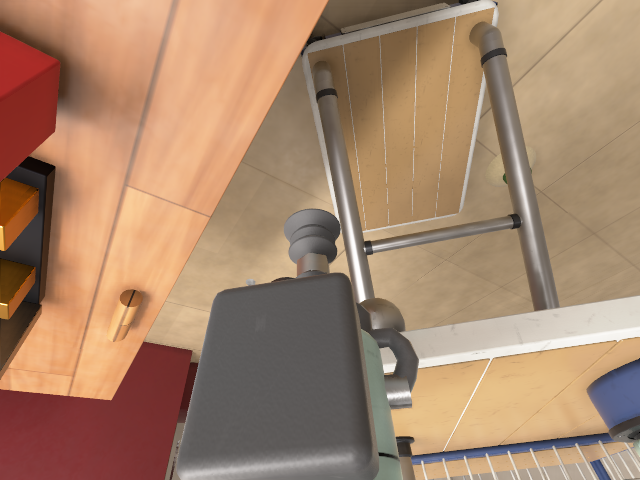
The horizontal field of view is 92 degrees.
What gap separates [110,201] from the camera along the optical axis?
1.212 feet

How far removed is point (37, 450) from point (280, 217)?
1.723m

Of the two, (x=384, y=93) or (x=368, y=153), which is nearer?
(x=384, y=93)

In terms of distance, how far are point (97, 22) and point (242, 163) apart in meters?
0.963

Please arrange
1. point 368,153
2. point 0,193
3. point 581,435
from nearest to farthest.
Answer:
point 0,193
point 581,435
point 368,153

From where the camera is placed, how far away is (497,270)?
1827 mm

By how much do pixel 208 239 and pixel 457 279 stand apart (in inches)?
56.68

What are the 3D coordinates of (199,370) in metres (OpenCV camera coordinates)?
(-0.023, 0.025, 0.058)

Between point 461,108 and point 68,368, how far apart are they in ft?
4.059

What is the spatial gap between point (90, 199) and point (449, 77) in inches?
36.29

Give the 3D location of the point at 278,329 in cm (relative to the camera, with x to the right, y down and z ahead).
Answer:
(-0.8, 1.7, 6.0)

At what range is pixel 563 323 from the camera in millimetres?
222

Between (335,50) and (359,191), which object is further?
(359,191)

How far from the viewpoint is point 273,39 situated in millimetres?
261

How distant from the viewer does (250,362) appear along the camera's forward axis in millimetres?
57

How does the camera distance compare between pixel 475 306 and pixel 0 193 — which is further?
pixel 475 306

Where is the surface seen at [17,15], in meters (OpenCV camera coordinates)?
(-0.233, -0.173, 0.238)

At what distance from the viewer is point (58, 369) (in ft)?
2.250

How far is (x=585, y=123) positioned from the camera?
117.1cm

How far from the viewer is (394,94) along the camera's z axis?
0.903m

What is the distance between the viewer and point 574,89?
3.520ft

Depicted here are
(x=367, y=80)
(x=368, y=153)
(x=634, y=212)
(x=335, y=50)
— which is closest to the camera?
(x=335, y=50)

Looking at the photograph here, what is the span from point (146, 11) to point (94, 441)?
2243mm
